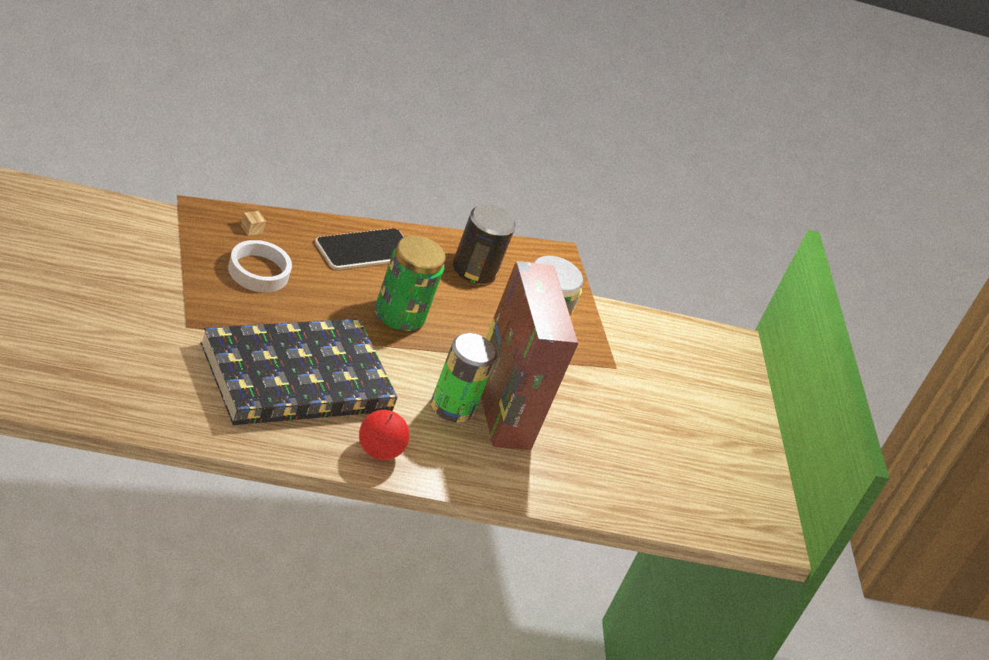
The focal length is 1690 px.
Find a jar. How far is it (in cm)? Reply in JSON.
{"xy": [410, 283], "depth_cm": 248.1}
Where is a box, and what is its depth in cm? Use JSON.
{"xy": [527, 355], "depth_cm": 232.0}
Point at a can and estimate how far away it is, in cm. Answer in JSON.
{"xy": [484, 244], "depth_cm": 263.0}
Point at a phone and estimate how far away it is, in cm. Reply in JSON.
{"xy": [358, 248], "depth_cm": 265.2}
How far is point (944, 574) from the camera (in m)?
3.537
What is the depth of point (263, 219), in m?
2.607
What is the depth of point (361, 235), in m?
2.679
